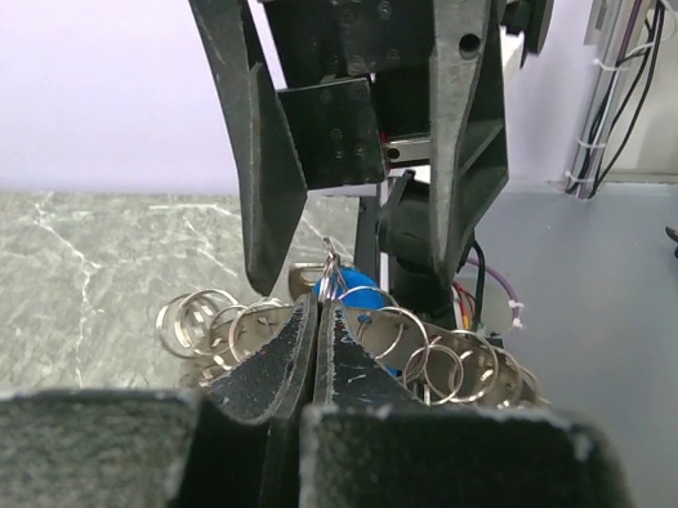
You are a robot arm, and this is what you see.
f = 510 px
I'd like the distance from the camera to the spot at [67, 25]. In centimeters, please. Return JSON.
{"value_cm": 68.8}
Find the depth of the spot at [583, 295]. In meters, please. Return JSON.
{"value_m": 0.560}
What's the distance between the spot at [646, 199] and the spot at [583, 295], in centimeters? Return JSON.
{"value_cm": 27.1}
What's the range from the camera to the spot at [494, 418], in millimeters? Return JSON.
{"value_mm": 34}
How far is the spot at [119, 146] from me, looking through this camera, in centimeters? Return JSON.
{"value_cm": 79.2}
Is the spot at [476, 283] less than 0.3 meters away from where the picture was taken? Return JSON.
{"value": false}
